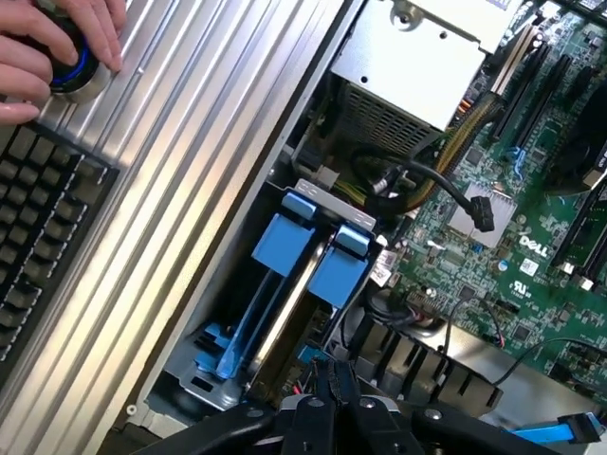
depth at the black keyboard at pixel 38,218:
31.7 centimeters
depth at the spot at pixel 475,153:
32.1 centimeters
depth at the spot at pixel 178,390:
19.4 centimeters
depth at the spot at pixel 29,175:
31.8 centimeters
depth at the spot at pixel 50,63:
29.6 centimeters
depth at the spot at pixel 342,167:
31.6 centimeters
